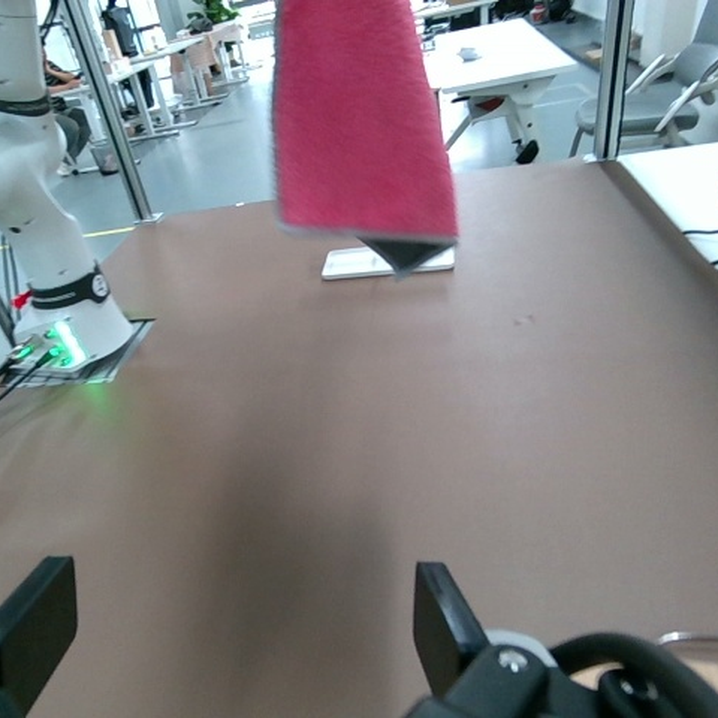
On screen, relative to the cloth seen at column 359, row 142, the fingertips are lower.
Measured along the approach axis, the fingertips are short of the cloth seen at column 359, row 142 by 69 mm.
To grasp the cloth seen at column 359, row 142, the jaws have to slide right.
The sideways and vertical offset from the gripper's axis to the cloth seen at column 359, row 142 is 38 mm to the right and 135 mm up.
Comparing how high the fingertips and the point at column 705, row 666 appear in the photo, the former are higher.
